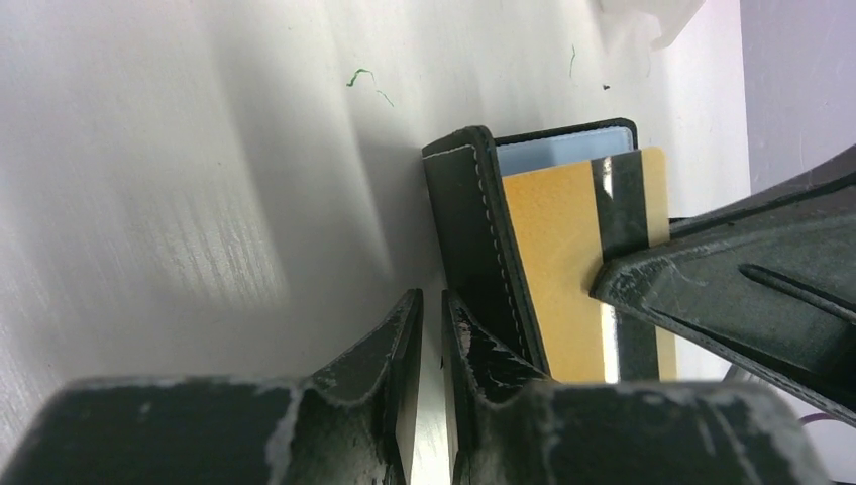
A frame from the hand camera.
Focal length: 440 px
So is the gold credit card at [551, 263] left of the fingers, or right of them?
Right
